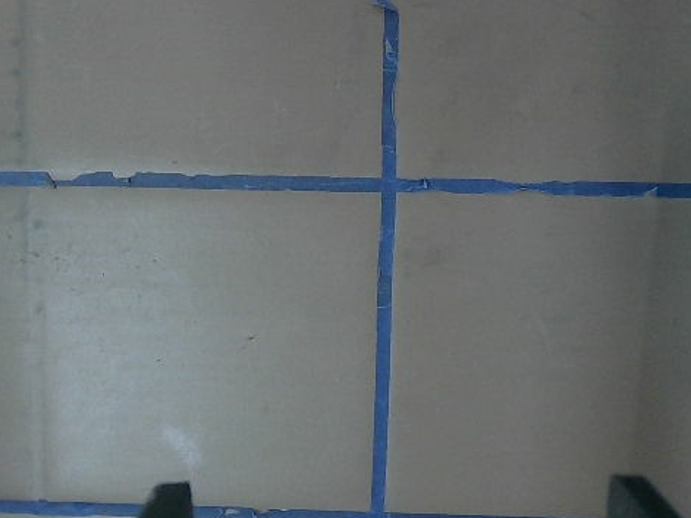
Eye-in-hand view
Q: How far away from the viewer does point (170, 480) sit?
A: The camera is 49.7 cm from point (170, 480).
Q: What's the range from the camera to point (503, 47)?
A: Looks like 44.8 cm.
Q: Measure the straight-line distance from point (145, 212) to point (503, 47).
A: My estimate is 26.8 cm.
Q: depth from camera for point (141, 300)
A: Roughly 48.0 cm from the viewpoint.
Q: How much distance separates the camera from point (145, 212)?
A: Roughly 47.1 cm.
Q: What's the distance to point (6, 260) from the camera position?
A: Looks like 48.0 cm.
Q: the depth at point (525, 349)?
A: Point (525, 349) sits about 47.4 cm away.
